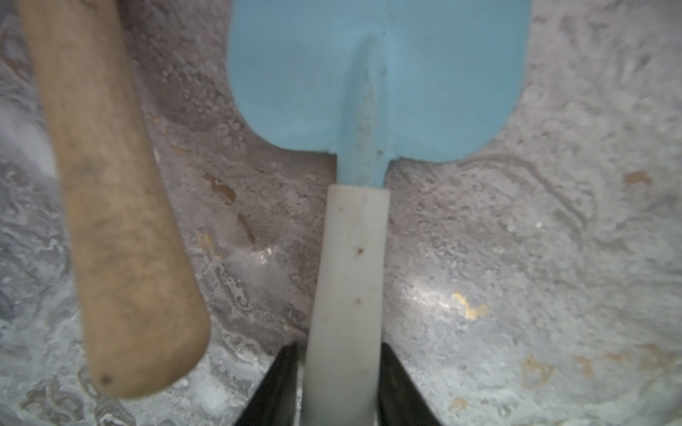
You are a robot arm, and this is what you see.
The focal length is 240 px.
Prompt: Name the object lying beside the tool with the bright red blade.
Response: The blade is light blue, not red.

Prompt: Depth estimate for the light blue shovel seen at x=369, y=74, please. Use cm.
Response: 6.4 cm

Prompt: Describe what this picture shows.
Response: A light blue tool with a broad blade and a pale handle lies on a marbled grey surface next to a rounded wooden handle, with dark gripper tips at the bottom edge.

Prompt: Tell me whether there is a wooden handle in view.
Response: Yes, a wooden handle is in view.

